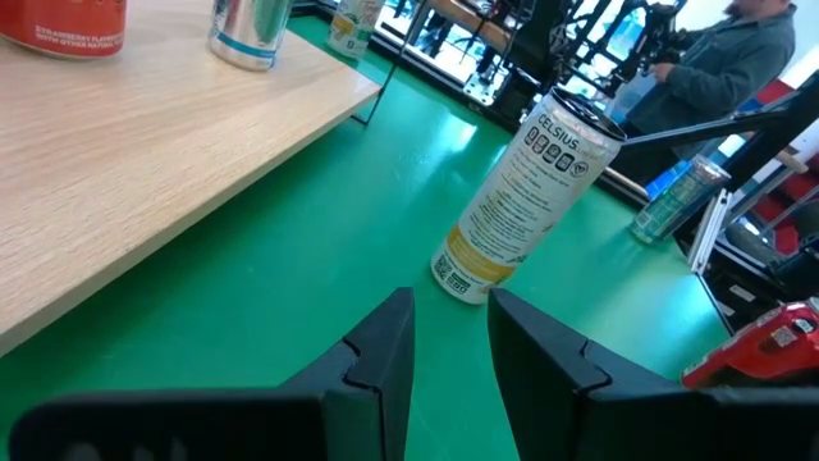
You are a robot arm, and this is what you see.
Input: If the silver can at (x=248, y=19) were pushed farther away from the gripper in the camera view, which side of the gripper would it end up on, right or left?
Output: left
Input: Which way, right or left in the camera's view, would the red can at (x=67, y=27) move if kicked on the side turned toward the silver can at (x=248, y=19)?
Output: left
